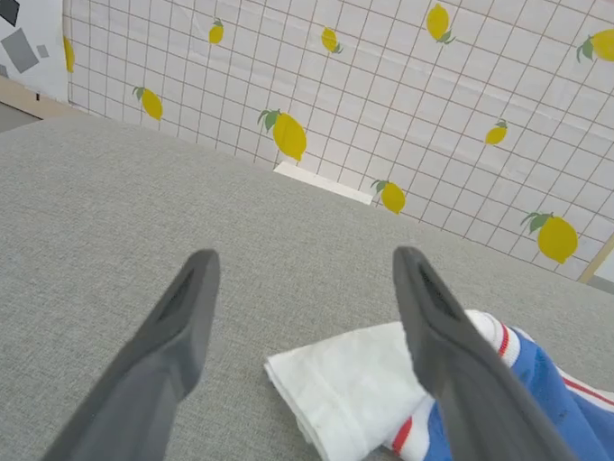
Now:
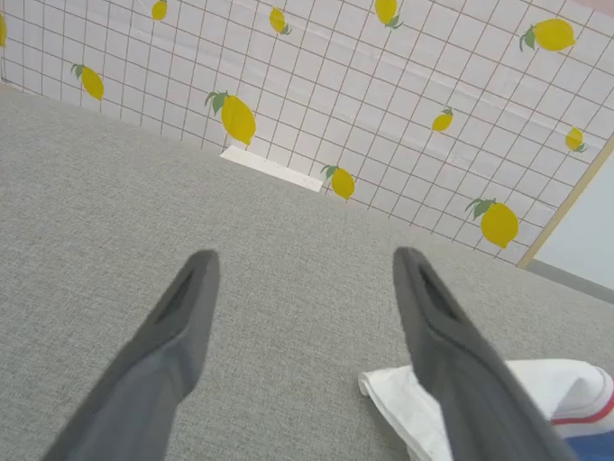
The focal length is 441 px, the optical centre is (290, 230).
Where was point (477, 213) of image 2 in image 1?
[533, 227]
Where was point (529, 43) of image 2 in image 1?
[587, 54]
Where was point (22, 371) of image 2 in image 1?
hidden
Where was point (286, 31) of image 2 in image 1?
[337, 49]
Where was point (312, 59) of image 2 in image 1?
[363, 77]
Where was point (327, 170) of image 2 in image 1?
[377, 184]
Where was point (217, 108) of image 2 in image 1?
[269, 126]
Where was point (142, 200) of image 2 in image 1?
[217, 218]
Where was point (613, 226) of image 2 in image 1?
out of view
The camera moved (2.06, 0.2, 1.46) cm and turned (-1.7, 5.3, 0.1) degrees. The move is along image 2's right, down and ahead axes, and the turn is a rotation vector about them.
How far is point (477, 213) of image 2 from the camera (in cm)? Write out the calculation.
Same point in image 1: (533, 227)
Lens distortion: small
Corrected for the turn = (533, 227) rotated by (1.7, -5.3, -0.1) degrees = (482, 214)
Parallax in x = 482 − 477 = 5 px, too small to triangulate
Depth ≈ 90.9 cm
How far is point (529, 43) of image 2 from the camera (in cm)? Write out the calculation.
Same point in image 1: (587, 54)
Lens distortion: too large to triangulate
Depth ≈ 74.3 cm
